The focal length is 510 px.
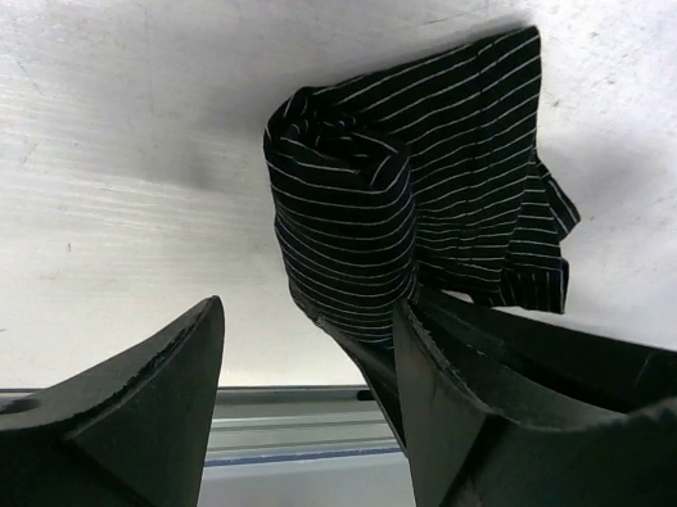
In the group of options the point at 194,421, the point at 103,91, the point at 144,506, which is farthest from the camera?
the point at 103,91

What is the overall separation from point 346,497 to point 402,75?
0.419 m

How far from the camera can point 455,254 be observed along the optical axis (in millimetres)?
207

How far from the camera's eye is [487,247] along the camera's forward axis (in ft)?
0.688

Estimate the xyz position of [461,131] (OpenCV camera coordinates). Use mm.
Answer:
(41, -40, 167)

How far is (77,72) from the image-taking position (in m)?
0.134

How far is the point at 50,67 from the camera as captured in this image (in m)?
0.131

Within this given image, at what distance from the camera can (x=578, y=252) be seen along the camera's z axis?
25.3cm

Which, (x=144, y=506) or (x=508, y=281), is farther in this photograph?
(x=508, y=281)

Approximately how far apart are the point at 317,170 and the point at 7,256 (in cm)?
11.8

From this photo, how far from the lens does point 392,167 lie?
14.3 centimetres

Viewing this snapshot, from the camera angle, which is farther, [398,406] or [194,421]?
[398,406]

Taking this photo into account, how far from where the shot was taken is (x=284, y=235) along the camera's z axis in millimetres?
165

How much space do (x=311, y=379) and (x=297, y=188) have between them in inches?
6.64

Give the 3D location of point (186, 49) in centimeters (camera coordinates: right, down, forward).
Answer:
(-4.1, -5.6, 13.6)

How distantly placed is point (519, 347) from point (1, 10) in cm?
17.5

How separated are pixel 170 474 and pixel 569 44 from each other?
0.549ft

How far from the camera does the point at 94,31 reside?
0.127 meters

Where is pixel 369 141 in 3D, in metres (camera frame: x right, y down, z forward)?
(0.009, -0.033, 0.150)

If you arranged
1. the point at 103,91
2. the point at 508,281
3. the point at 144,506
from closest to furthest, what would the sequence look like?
the point at 144,506 < the point at 103,91 < the point at 508,281

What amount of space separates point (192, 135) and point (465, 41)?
3.50 inches

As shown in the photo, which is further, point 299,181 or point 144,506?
point 299,181

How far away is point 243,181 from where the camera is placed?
17.4cm
